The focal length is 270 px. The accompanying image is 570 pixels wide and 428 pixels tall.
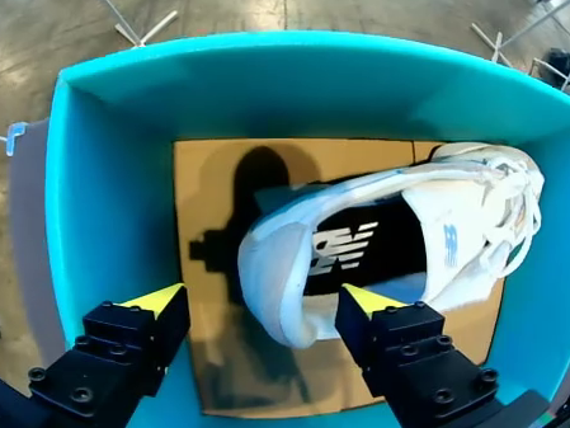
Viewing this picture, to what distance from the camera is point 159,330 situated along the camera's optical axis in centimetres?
7.8

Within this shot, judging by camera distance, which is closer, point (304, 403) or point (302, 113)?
point (302, 113)

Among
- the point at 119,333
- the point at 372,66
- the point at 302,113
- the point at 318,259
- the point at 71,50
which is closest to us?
the point at 119,333

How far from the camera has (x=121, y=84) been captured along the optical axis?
0.280 feet

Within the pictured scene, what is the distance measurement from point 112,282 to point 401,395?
0.13m

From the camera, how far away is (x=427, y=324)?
0.07 m

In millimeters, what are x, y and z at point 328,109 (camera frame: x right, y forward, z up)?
(25, 143, 58)

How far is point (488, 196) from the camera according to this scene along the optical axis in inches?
5.13

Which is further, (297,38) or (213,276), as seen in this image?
(213,276)

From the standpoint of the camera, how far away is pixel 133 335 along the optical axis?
0.209ft

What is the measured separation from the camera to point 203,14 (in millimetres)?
941

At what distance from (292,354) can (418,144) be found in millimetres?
223

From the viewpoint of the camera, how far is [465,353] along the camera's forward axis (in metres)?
0.24

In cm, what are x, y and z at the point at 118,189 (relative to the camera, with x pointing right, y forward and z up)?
(-8.6, 12.0, 1.1)

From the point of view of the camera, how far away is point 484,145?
0.20 m

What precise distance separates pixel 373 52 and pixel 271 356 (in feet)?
0.78

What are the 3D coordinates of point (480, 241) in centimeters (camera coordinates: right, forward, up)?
(11.8, 13.0, -2.0)

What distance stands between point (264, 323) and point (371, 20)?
1.38 m

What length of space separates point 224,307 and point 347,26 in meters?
1.26

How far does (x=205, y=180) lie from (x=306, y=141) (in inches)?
3.48

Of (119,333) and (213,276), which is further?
(213,276)

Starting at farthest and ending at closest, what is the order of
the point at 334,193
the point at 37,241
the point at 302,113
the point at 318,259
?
1. the point at 37,241
2. the point at 318,259
3. the point at 302,113
4. the point at 334,193

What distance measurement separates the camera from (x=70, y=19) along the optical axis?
871 mm
